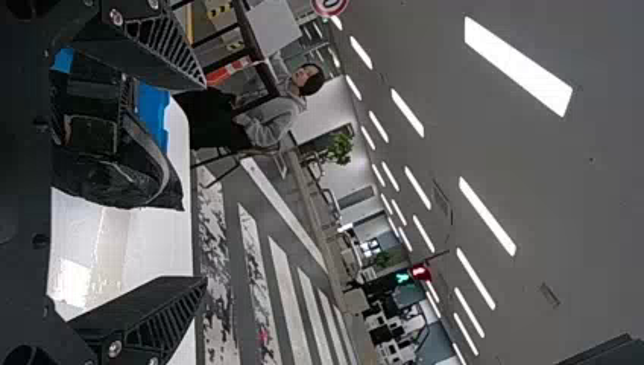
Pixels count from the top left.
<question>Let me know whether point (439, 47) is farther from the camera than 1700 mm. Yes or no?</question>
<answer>yes</answer>
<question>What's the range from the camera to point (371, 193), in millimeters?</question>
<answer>about 8730 mm</answer>
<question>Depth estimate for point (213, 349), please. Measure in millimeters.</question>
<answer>about 1897 mm</answer>
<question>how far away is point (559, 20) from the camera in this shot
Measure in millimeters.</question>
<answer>about 2114 mm</answer>
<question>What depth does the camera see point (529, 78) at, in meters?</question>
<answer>about 2.473 m</answer>
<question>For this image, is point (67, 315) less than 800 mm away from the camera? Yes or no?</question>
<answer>yes</answer>
